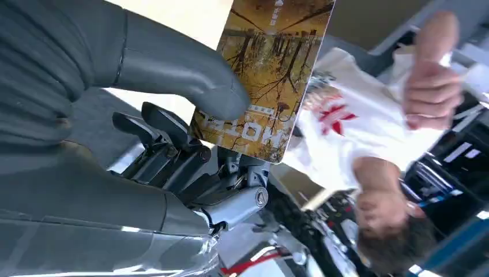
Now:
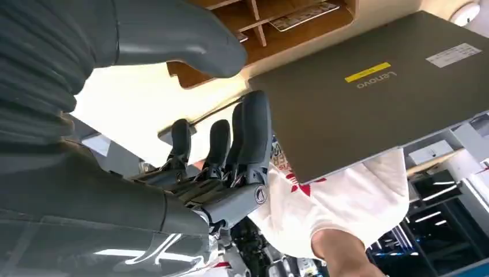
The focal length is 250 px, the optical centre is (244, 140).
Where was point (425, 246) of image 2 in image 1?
[467, 180]
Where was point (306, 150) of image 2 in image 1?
[365, 26]
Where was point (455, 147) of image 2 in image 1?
[468, 67]
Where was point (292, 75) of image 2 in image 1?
out of view
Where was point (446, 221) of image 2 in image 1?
[480, 152]
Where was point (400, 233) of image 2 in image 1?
[433, 177]
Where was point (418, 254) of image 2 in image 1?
[462, 192]
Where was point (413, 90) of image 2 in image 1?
out of view
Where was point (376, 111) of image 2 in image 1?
out of view
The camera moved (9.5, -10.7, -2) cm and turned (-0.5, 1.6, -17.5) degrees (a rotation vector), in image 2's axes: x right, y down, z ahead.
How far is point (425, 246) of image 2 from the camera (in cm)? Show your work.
In image 1: (467, 180)
Lens distortion: small
Corrected for the turn = (467, 180) rotated by (0.5, -1.6, 17.5) degrees = (433, 239)
Parallax in x = 433 − 425 = 8 px, too small to triangulate
Depth by eye ≈ 471.0 cm
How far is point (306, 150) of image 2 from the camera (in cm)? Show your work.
In image 1: (365, 26)
Lens distortion: small
Corrected for the turn = (365, 26) rotated by (0.5, -1.6, 17.5) degrees = (385, 65)
Parallax in y = 65 − 150 = -85 px
Pixels from centre = 65 − 140 = -75 px
Depth = (focal length × move down − pixels from centre × move ahead) / parallax = (250 × (-10.7) − (-75) × (-2)) / (-85) = (-2675 − 150) / (-85) = -2825 / (-85) = 33.2 cm
